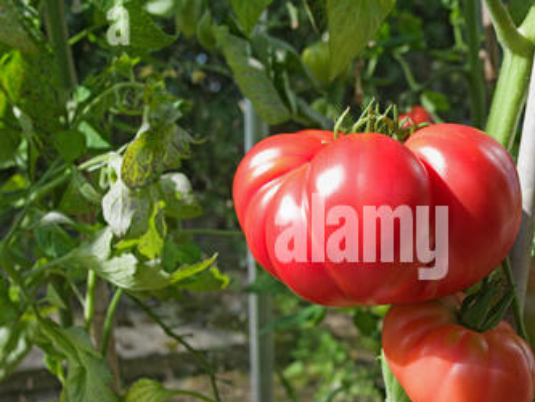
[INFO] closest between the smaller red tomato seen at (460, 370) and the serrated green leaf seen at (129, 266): the smaller red tomato
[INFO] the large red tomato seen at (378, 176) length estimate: 11.2 centimeters
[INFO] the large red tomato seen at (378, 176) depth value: 41.4 centimeters
